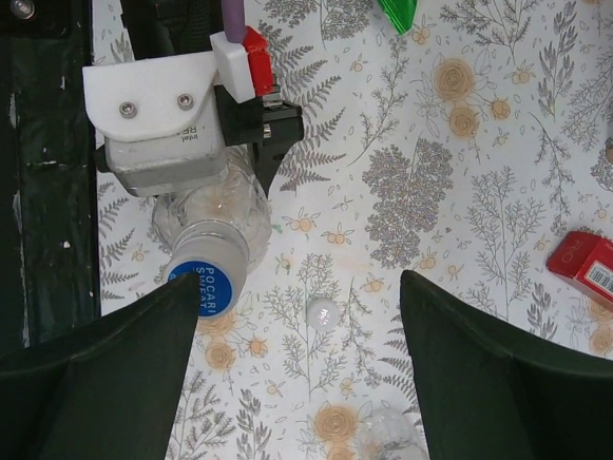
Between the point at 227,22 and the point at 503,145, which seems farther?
the point at 503,145

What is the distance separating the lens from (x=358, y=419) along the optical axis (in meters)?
0.435

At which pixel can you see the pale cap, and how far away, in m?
(323,312), 0.407 m

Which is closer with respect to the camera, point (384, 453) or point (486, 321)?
point (486, 321)

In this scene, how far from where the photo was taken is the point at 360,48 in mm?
385

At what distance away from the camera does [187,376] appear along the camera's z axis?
1.359ft

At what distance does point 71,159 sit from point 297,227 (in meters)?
0.220

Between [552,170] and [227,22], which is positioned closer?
[227,22]

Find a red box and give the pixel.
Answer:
(601, 269)

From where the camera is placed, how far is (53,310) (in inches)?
15.68

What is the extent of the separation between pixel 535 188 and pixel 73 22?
46.6 centimetres

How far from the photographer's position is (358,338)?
1.387 feet

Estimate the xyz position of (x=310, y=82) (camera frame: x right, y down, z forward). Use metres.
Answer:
(0.004, -0.137, 0.386)

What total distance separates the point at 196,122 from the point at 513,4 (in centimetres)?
38.2

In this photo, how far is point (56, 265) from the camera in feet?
1.289

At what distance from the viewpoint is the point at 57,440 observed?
0.213 ft

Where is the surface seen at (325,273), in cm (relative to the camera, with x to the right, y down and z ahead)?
(1.9, 4.3, 41.1)

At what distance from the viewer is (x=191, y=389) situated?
1.366 ft

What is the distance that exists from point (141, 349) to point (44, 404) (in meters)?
0.036
